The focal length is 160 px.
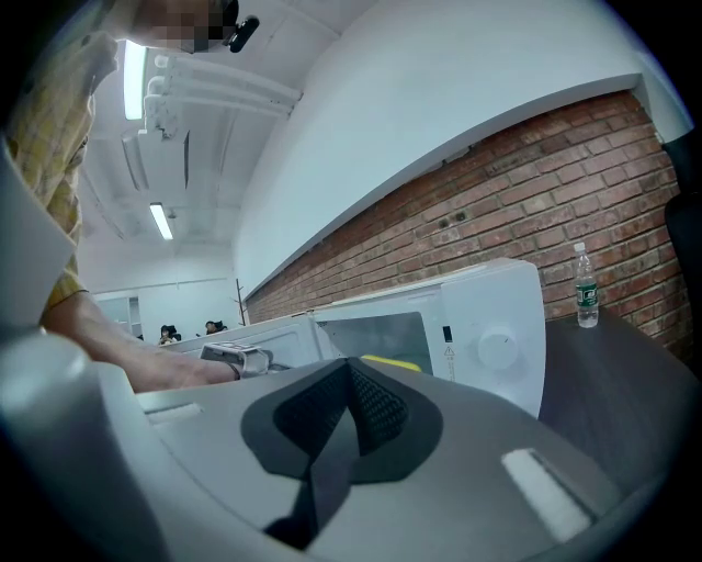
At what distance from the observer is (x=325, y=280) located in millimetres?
1179

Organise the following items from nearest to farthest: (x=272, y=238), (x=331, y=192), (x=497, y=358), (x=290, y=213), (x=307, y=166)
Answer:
(x=497, y=358) → (x=331, y=192) → (x=307, y=166) → (x=290, y=213) → (x=272, y=238)

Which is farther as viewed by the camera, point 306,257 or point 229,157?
point 229,157

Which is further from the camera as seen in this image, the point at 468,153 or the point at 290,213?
the point at 290,213

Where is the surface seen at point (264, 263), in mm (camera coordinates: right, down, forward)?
(-993, -166, 1769)

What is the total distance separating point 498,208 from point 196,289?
15.663 ft

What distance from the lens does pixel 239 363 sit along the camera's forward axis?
0.16 m

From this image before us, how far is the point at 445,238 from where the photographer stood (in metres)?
0.60

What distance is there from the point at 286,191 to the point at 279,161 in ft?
1.44

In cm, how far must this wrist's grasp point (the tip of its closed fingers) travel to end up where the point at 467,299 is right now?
13.5

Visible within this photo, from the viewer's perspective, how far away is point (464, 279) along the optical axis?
0.487 feet

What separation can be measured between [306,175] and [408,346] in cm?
116.1

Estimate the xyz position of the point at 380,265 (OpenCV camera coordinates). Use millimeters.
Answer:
(144, -69, 835)

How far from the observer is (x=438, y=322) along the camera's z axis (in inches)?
7.88

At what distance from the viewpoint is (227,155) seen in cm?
162.1

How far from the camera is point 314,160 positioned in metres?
0.93

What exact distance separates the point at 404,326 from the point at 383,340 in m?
0.10

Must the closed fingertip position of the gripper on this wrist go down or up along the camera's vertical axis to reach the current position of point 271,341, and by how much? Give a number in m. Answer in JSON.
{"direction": "down", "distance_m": 0.091}

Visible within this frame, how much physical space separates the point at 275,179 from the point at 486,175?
1652 millimetres

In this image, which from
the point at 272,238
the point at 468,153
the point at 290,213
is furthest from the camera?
the point at 272,238

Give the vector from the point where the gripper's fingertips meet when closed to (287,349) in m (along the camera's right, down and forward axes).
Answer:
(-0.144, 0.115, 0.255)

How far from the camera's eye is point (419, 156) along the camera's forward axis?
0.49 metres

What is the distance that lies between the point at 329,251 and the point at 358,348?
2.420 feet

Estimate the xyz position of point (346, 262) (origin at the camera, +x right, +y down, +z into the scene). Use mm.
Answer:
(-35, -96, 1008)

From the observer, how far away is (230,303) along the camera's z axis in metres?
3.34

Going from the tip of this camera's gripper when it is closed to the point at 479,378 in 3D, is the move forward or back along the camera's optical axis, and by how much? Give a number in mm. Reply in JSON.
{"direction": "forward", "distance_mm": 35}
